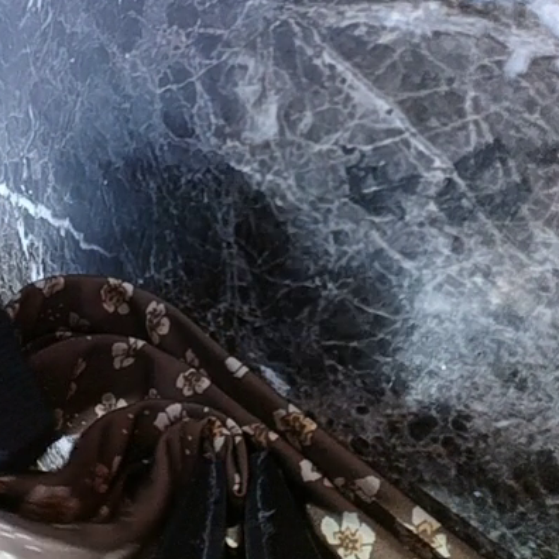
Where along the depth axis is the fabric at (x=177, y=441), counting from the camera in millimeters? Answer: 85 mm
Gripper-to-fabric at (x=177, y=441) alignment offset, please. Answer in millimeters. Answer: left by 11 mm, then up by 15 mm
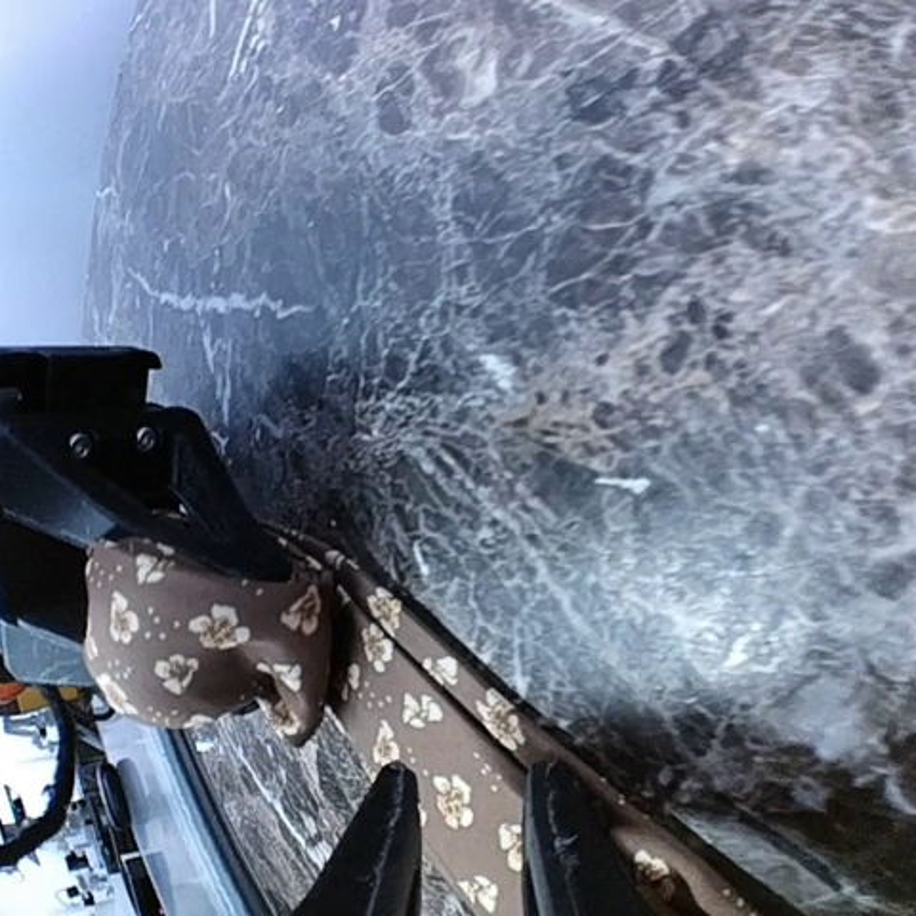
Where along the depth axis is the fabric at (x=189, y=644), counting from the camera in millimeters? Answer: 113 mm
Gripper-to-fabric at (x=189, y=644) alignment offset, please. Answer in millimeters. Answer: left by 54 mm, then up by 7 mm
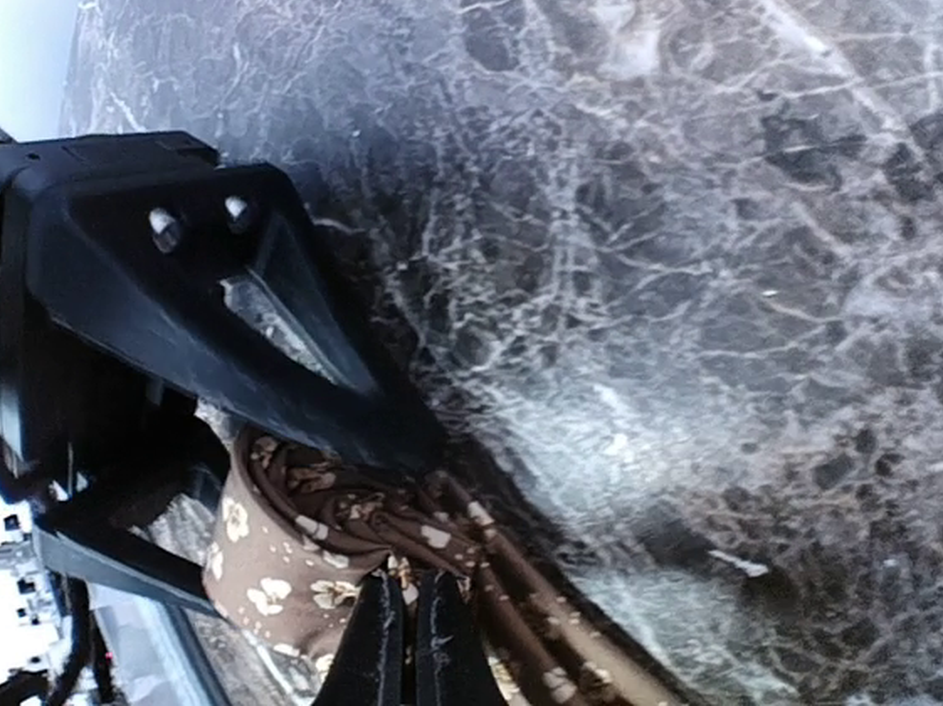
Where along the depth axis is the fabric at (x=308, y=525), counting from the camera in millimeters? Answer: 91 mm
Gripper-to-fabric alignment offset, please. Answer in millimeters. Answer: left by 17 mm, then up by 14 mm
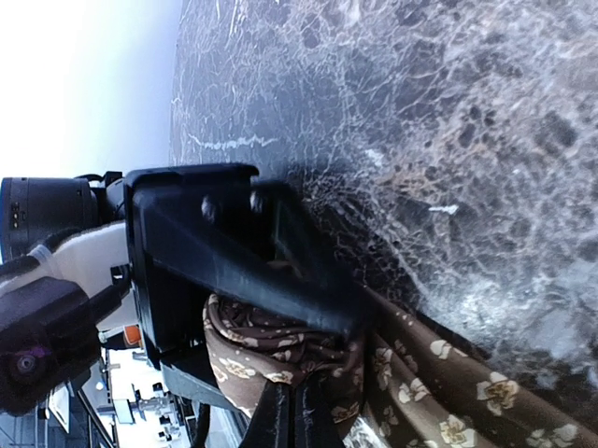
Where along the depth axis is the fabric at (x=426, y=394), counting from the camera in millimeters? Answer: 72 mm
